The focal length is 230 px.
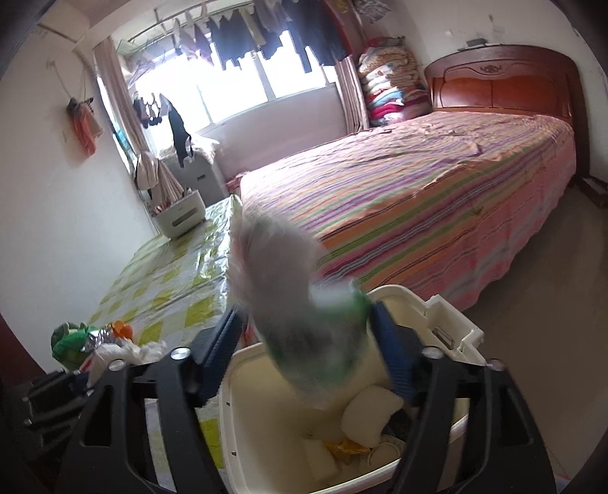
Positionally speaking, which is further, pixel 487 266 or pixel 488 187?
pixel 487 266

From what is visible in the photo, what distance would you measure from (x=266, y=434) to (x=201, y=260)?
1.337 ft

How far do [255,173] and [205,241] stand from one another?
0.90 meters

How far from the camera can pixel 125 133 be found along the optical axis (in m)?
1.25

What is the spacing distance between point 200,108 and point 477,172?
2735 mm

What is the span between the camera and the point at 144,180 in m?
1.41

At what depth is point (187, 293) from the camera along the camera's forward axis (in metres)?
0.39

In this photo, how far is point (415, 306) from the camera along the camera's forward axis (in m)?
0.20

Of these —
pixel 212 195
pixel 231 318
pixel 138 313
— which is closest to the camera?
pixel 231 318

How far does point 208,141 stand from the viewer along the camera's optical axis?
6.783ft

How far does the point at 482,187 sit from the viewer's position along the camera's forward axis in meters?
0.41

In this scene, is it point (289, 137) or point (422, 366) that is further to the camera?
point (289, 137)

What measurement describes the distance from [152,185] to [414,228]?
179.4 cm

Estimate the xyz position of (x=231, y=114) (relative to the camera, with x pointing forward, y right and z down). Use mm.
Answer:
(2283, -846, -1547)

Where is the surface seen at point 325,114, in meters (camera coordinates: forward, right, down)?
(2.531, 0.245, -1.653)

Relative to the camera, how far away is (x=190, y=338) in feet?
0.90

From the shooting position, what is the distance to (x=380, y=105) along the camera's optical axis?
2.13 m
